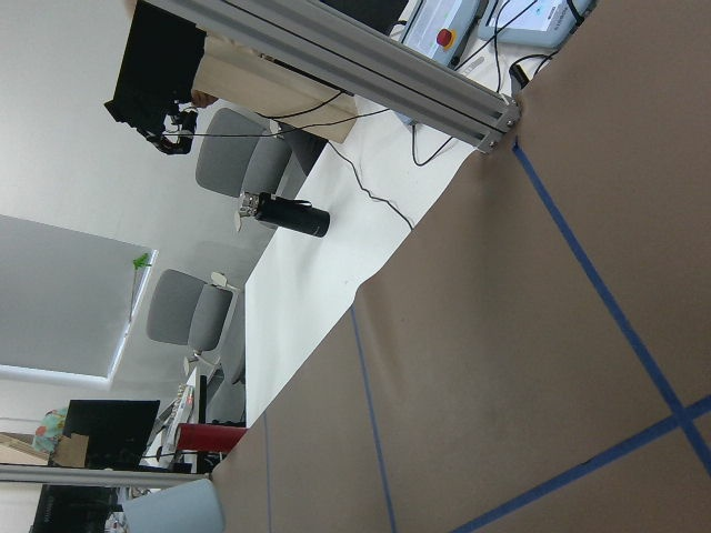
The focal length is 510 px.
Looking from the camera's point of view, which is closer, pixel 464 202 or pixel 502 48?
pixel 464 202

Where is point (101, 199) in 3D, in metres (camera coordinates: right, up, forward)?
(-1.441, 0.370, 2.899)

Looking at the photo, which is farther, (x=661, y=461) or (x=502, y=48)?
(x=502, y=48)

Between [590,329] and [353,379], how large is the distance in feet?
1.643

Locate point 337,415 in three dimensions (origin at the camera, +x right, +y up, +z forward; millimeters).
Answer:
(-36, -278, 945)

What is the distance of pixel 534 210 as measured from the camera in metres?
0.583

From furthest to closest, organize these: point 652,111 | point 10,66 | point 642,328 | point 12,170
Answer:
point 12,170, point 10,66, point 652,111, point 642,328

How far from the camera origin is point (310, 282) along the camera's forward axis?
149.1 centimetres

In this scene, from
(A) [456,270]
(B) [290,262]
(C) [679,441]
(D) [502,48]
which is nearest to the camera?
(C) [679,441]

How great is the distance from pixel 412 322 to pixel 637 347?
364mm

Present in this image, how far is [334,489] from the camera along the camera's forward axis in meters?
0.902

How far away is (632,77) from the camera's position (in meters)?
0.497

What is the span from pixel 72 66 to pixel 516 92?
7.815ft

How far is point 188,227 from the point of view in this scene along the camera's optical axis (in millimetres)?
3167

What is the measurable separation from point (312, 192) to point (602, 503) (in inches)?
50.89

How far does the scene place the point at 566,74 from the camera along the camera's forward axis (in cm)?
57.7

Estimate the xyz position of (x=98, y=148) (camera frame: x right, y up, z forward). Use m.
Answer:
(-1.346, 0.608, 2.673)

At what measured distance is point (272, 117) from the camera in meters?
1.285

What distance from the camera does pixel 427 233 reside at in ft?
2.548

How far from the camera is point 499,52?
0.874 m

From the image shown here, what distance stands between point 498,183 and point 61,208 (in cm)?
290.9

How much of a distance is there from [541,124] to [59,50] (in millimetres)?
2450

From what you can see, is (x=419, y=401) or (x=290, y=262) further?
(x=290, y=262)
